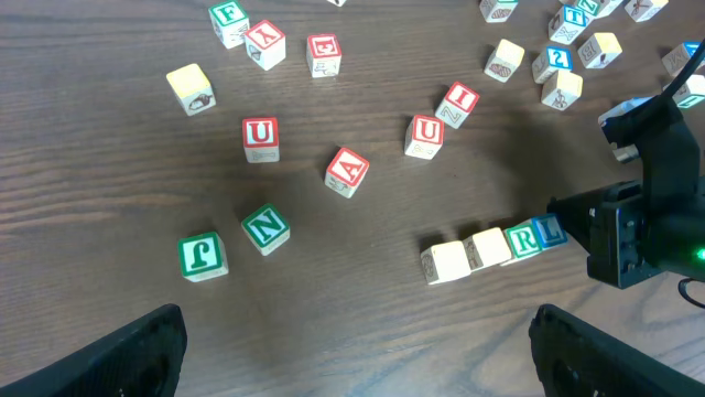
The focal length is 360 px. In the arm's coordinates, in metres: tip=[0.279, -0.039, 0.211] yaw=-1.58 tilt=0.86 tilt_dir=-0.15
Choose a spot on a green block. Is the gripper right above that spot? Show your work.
Green block: at (266, 225)
Going straight down, the gripper lands at: (309, 340)
Offset right in the image ~ -0.041 m
Offset up in the image ~ 0.086 m
Image right, in the arm's axes = (cos(yaw), sin(yaw)) = (cos(-1.58), sin(-1.58)) = (-0.009, -1.000)
Image up, in the arm's axes = (-sin(yaw), cos(yaw)) = (1.000, -0.009)
Move = offset right * image right + offset up * image up = -0.041 * (-0.009, -1.000) + 0.086 * (1.000, -0.009) = (0.086, 0.040) m
Target = tip + move = (0.279, -0.039) + (0.086, 0.040) = (0.365, 0.001) m
Length of the move = sqrt(0.086**2 + 0.040**2) = 0.095 m
Lined up (within 0.02 m)? 0.095 >= 0.02, so no
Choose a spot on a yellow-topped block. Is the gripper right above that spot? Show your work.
Yellow-topped block: at (187, 78)
Going straight down, the gripper lands at: (309, 340)
Offset right in the image ~ -0.124 m
Offset up in the image ~ 0.220 m
Image right, in the arm's axes = (cos(yaw), sin(yaw)) = (cos(-1.58), sin(-1.58)) = (-0.009, -1.000)
Image up, in the arm's axes = (-sin(yaw), cos(yaw)) = (1.000, -0.009)
Move = offset right * image right + offset up * image up = -0.124 * (-0.009, -1.000) + 0.220 * (1.000, -0.009) = (0.221, 0.122) m
Target = tip + move = (0.279, -0.039) + (0.221, 0.122) = (0.500, 0.083) m
Length of the move = sqrt(0.221**2 + 0.122**2) = 0.252 m
Lined up (within 0.02 m)? 0.252 >= 0.02, so no
